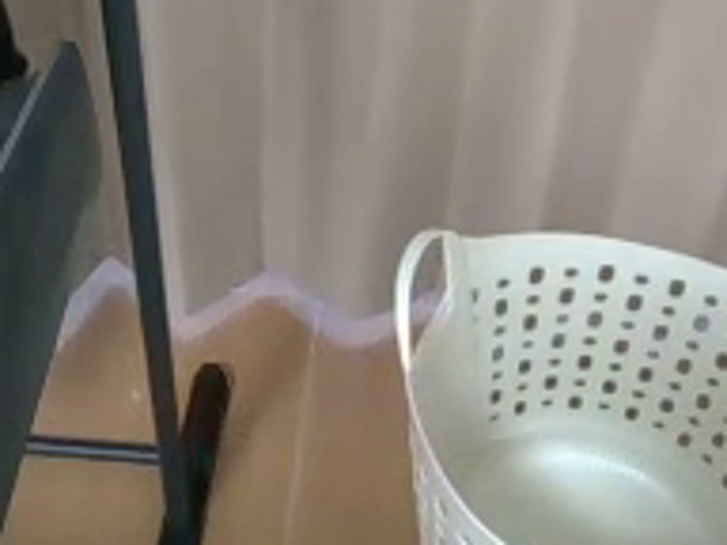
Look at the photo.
the spot at pixel (x=543, y=149) depth estimate:
1.34 metres.
camera-to-spot at pixel (x=501, y=88) distance:
1.27 metres.
estimated depth of the spot at pixel (x=566, y=361):
1.31 metres.
the spot at pixel (x=293, y=153) depth (from camera):
1.32 metres.
the spot at pixel (x=357, y=183) distance to camera:
1.37 metres.
spatial distance the spot at pixel (x=293, y=153) to the spot at pixel (x=588, y=357):
0.39 metres.
distance the spot at pixel (x=566, y=361) to the spot at pixel (x=501, y=88):
0.30 metres.
